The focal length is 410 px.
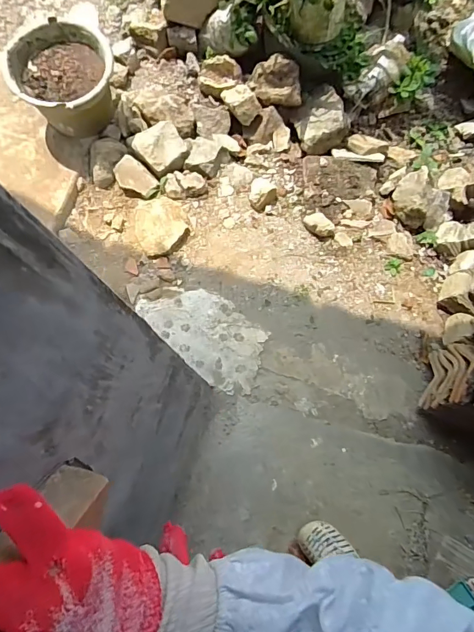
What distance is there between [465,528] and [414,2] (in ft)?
5.692

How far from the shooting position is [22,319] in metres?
0.212

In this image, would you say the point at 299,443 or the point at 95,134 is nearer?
the point at 299,443

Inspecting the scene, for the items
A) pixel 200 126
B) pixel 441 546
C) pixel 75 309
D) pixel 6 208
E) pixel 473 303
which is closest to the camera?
pixel 6 208

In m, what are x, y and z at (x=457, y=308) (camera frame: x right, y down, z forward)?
(0.627, -0.023, 1.168)

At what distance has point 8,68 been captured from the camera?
118.7 cm

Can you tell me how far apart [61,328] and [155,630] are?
0.730 ft

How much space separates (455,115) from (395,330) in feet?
3.017

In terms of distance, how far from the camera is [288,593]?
1.000ft

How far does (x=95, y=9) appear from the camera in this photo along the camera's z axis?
1591mm

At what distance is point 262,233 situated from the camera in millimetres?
1308

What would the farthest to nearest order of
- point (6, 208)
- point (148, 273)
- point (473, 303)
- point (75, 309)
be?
point (148, 273) → point (473, 303) → point (75, 309) → point (6, 208)

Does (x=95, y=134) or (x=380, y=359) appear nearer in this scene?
(x=380, y=359)

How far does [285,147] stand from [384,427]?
95.9 centimetres

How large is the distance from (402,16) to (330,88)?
1.476ft

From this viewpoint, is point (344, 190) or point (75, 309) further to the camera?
point (344, 190)

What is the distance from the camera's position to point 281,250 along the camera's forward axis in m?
1.287

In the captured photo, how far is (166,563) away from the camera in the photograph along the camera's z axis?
322mm

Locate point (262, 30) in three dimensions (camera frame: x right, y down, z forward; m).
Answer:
(0.084, -0.934, 1.342)

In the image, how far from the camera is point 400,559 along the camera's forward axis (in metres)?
1.023

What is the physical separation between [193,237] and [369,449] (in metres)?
0.807

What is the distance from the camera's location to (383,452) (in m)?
1.074

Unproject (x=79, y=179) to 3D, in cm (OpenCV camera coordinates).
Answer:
(-51.0, -44.3, 132.9)
